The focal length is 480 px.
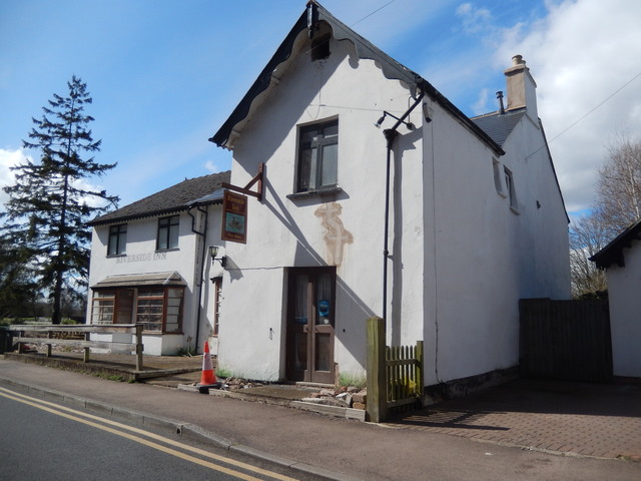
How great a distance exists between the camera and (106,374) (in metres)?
11.9

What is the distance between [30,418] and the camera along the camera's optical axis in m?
7.50

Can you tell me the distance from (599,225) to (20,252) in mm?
35408

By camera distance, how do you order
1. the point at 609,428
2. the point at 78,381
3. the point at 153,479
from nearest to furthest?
the point at 153,479 < the point at 609,428 < the point at 78,381

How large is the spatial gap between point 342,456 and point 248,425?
193 centimetres

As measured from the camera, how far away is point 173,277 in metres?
19.1

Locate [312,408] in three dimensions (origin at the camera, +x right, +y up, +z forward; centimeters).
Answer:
(-12, -275, 783)

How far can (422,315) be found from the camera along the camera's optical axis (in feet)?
27.3

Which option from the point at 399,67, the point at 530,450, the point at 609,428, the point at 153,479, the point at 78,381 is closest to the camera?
the point at 153,479

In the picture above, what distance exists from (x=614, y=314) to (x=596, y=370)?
1.51 metres

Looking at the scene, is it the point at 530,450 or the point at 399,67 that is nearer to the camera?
the point at 530,450

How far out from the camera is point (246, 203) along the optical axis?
10.8 metres

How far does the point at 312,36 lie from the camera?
10586 millimetres

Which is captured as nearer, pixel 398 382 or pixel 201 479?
pixel 201 479

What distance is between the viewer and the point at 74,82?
110 feet

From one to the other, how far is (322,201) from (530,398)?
575 cm

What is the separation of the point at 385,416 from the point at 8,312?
34371 mm

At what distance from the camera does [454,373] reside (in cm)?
929

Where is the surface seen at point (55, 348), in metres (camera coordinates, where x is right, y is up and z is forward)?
(-11.40, -4.63, 20.58)

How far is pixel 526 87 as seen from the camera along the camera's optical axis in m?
16.5

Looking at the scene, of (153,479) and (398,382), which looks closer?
(153,479)

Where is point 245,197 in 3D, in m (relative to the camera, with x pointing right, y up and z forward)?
(-1.68, 0.96, 10.79)

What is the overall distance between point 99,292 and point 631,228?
67.5 ft
